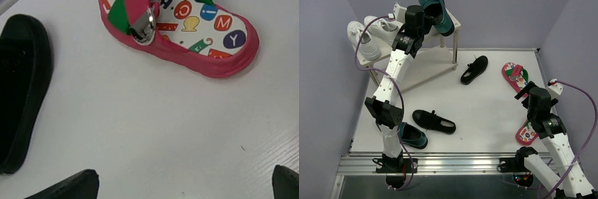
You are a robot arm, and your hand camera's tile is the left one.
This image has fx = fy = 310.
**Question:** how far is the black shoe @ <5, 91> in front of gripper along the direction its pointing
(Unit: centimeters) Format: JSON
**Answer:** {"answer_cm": 24.3}

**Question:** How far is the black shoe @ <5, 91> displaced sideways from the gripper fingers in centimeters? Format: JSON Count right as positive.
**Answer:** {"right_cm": -26.3}

